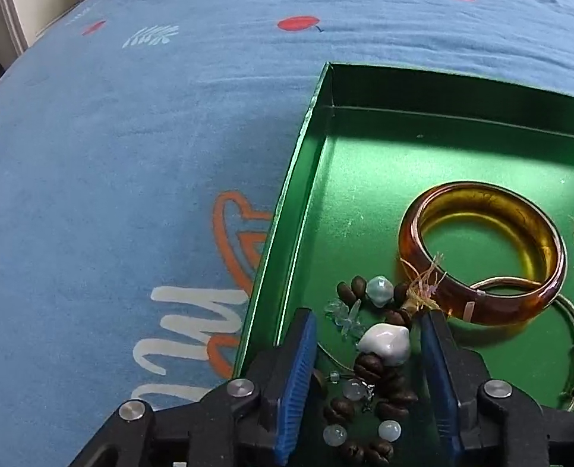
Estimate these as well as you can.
<question>Less than 0.3 m from the camera: is that where the green tray at pixel (509, 124) is?</question>
<answer>yep</answer>
<question>So which is further, pixel (568, 157) or the soft quilt at pixel (153, 115)?</question>
<answer>the soft quilt at pixel (153, 115)</answer>
<question>Between pixel (200, 13) and pixel (378, 353), which is at greater depth?</question>
<answer>pixel (200, 13)</answer>
<question>depth of pixel (233, 198)</question>
<answer>approximately 0.191 m</answer>
<question>Give me the range from the camera to pixel (543, 272).</question>
<answer>approximately 0.129 m</answer>
